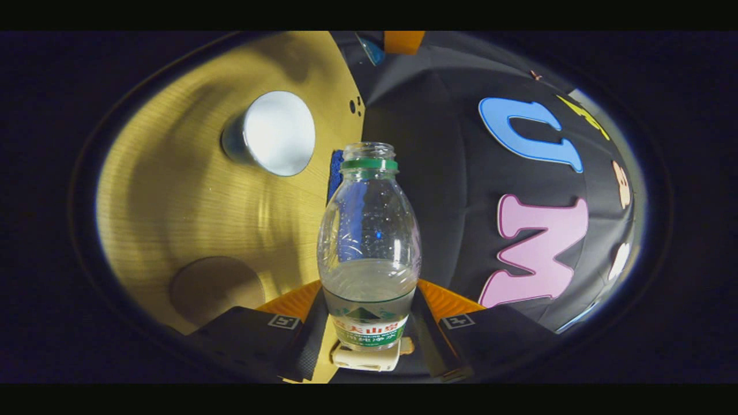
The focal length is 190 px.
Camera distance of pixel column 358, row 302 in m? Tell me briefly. Close to 0.102 m.
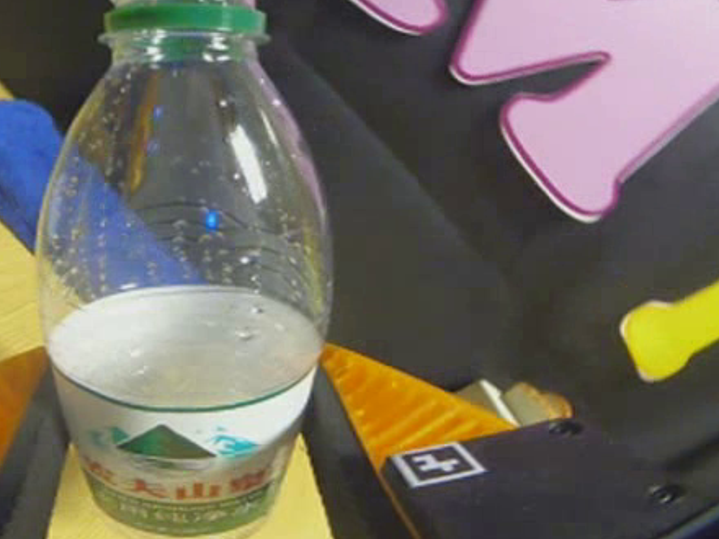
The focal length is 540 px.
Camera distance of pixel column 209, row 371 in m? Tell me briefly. Close to 0.101 m.
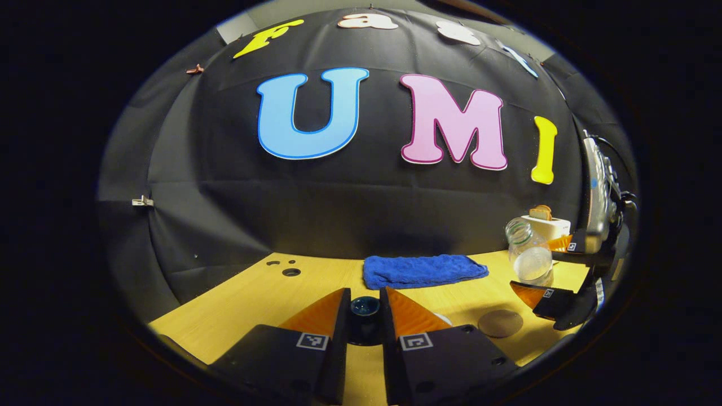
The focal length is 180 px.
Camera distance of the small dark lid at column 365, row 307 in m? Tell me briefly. Close to 0.117 m.
